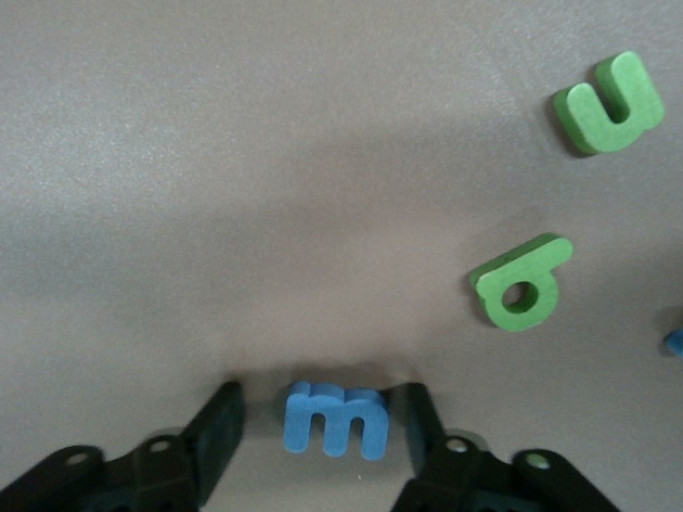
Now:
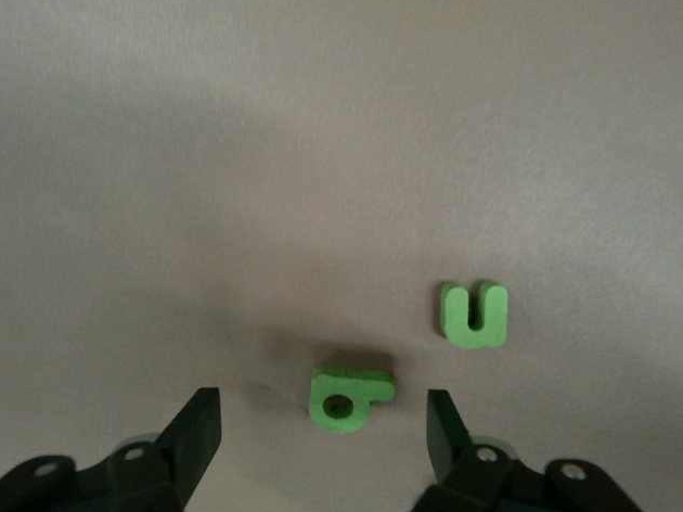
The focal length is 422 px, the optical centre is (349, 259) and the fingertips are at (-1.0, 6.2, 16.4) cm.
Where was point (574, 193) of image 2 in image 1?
out of view
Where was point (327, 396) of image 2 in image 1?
[502, 292]
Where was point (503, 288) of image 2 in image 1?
[628, 51]
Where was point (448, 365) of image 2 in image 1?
[610, 182]
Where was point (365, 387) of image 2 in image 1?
[537, 259]
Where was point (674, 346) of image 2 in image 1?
out of view
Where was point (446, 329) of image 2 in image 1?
[587, 141]
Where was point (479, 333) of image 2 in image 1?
[629, 121]
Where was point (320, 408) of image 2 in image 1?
[501, 309]
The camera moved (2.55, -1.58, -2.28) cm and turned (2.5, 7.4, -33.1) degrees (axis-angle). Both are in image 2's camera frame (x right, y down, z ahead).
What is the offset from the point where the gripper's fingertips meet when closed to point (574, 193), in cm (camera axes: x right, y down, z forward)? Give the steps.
In image 1: out of view, so can't triangulate
Estimated depth ~ 15.4 cm
Right of the camera = (x - centre x) * depth / focal length = (574 - 349) * 15.4 / 422 = 8.2 cm
Down from the camera = (y - centre y) * depth / focal length = (193 - 259) * 15.4 / 422 = -2.4 cm
Offset = (right, down, depth) - fingertips = (8.2, -2.4, 15.4) - (-1.0, 6.2, 16.4) = (9.2, -8.6, -1.0) cm
Between the fingers? no
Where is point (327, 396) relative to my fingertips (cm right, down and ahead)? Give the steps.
In image 1: (502, 292)
Lens distortion: small
With the camera's turn undone = (502, 292) rotated by (-2.5, -7.4, 33.1) degrees = (400, 370)
Shift in x = 400 - 327 = 73 px
Pixels from centre = 400 - 349 = 51 px
Depth = (focal length * move right - pixels from centre * move ahead) / shift = (422 * 2.55 - 51 * (-2.28)) / 73 = (1076.1 - (-116.28)) / 73 = 1192.38 / 73 = 16.3 cm
Right of the camera = (x - centre x) * depth / focal length = (327 - 349) * 16.3 / 422 = -0.8 cm
Down from the camera = (y - centre y) * depth / focal length = (396 - 259) * 16.3 / 422 = 5.3 cm
Offset = (right, down, depth) - fingertips = (-0.8, 5.3, 16.3) - (-1.0, 6.2, 16.4) = (0.2, -0.9, -0.1) cm
Between the fingers? yes
